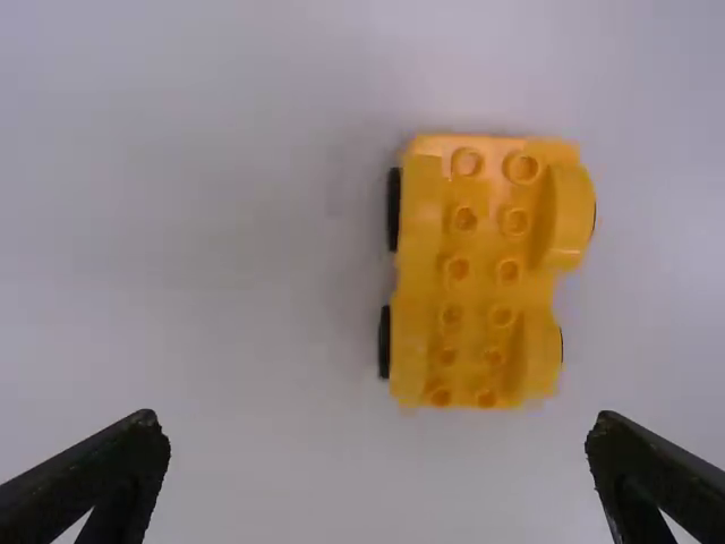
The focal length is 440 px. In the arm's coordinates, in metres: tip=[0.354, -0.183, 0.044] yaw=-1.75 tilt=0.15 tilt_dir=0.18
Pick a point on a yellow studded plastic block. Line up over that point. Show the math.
Yellow studded plastic block: pixel (500, 210)
Spot straight below the gripper: (382, 335)
Offset right in the image ≈ 0.034 m
Offset up in the image ≈ 0.040 m
Image right, in the arm's axes = (cos(yaw), sin(yaw)) = (cos(-1.75), sin(-1.75)) = (-0.178, -0.984)
Image up, in the arm's axes = (-sin(yaw), cos(yaw)) = (0.984, -0.178)
Move = offset right × image right + offset up × image up = 0.034 × (-0.178, -0.984) + 0.040 × (0.984, -0.178) = (0.033, -0.041) m
New position = tip + move = (0.354, -0.183) + (0.033, -0.041) = (0.387, -0.224) m
Distance to move = √(0.033² + (-0.041)²) = 0.053 m
Lined up already (within 0.02 m)? 0.053 ≥ 0.02, so no
